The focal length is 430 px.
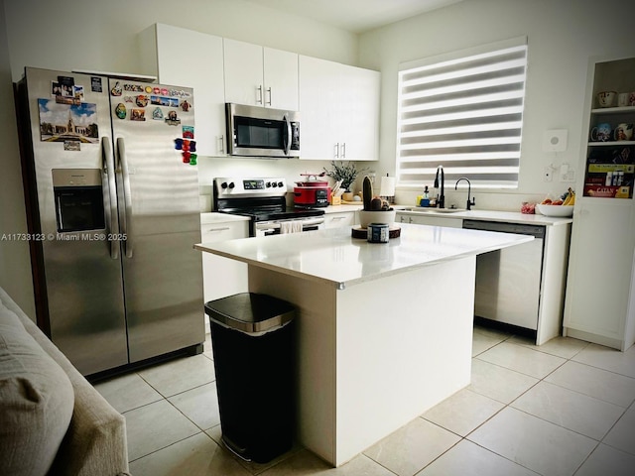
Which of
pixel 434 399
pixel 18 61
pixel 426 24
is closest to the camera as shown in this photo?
pixel 434 399

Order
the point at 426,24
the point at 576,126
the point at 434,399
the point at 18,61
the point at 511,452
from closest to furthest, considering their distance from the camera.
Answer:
1. the point at 511,452
2. the point at 434,399
3. the point at 18,61
4. the point at 576,126
5. the point at 426,24

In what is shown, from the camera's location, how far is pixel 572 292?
331cm

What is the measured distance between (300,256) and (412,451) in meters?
1.05

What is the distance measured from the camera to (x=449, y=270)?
2379 millimetres

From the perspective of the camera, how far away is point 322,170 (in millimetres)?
4867

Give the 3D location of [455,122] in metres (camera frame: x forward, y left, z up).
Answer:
(4.32, -1.38, 1.15)

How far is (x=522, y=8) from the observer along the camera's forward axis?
3.70 m

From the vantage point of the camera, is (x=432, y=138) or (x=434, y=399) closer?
(x=434, y=399)

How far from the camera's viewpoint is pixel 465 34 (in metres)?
4.11

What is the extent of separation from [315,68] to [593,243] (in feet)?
9.31

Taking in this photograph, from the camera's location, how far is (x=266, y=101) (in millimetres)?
3852

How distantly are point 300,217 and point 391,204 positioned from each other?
141cm

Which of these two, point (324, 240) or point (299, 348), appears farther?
point (324, 240)

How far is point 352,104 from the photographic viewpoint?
4.60m

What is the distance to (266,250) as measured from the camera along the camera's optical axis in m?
2.08

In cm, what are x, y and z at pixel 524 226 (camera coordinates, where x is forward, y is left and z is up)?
(327, -156, 9)

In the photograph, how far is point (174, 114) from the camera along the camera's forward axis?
2.79m

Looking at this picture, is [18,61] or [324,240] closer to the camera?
[324,240]

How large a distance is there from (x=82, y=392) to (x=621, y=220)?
3346 millimetres

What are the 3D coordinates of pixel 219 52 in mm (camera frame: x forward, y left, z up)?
(3496, 789, 1502)

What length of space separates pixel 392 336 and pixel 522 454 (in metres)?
0.78

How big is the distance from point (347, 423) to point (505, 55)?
3.52m
